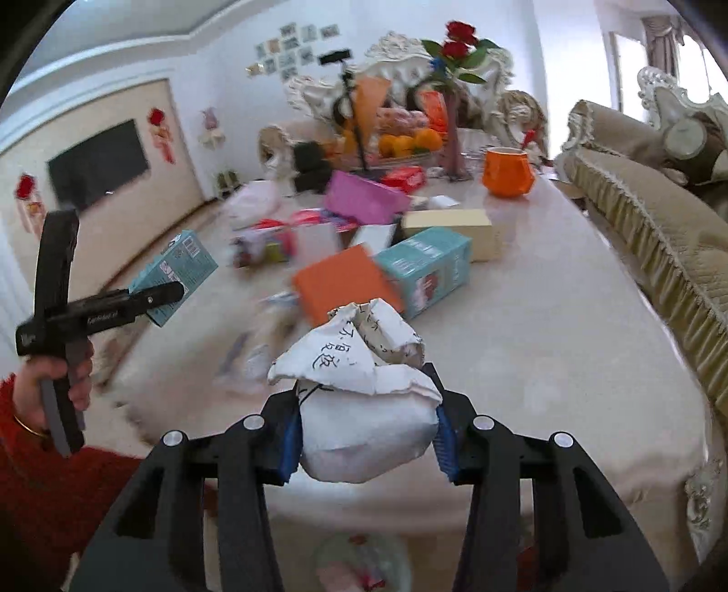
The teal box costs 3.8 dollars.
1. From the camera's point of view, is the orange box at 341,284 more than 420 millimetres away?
no
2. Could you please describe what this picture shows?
A black gripper holds a crumpled piece of white paper above a pale table covered with boxes and other items, in a living room with ornate sofas, while a hand at the left holds another black gripper with a teal box.
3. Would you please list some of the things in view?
Crumpled paper, boxes, orange mug, red flowers, fruit, table, sofas.
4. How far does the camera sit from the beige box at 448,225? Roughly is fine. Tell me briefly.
Roughly 273 millimetres from the viewpoint.
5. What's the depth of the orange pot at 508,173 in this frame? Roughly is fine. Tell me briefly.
Estimated at 398 millimetres.
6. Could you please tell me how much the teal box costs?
The teal box costs 3.8 dollars.
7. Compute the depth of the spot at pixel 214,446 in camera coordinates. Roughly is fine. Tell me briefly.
Its depth is about 65 millimetres.
